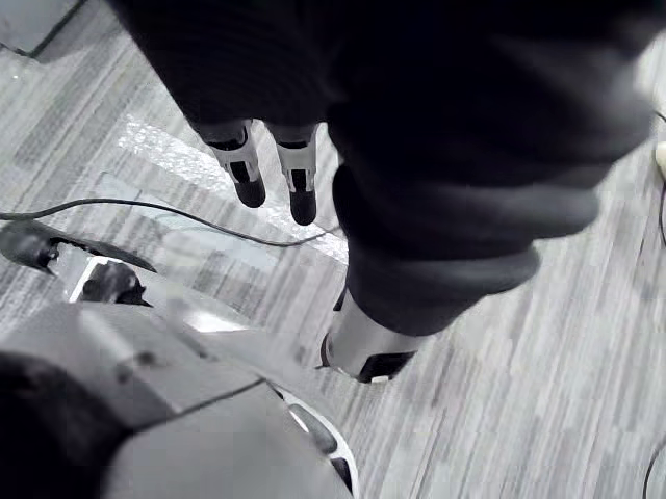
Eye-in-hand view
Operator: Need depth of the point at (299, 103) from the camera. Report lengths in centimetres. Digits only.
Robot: 8.1
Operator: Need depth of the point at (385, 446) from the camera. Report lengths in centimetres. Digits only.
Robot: 66.3
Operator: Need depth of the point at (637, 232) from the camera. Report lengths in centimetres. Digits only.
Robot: 103.5
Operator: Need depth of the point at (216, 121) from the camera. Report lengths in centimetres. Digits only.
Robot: 9.6
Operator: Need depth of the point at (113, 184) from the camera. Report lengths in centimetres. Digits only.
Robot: 52.9
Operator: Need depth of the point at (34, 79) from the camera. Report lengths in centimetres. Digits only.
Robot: 50.4
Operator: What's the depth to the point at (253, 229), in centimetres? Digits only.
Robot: 60.5
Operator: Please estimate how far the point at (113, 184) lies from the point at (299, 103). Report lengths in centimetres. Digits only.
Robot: 58.7
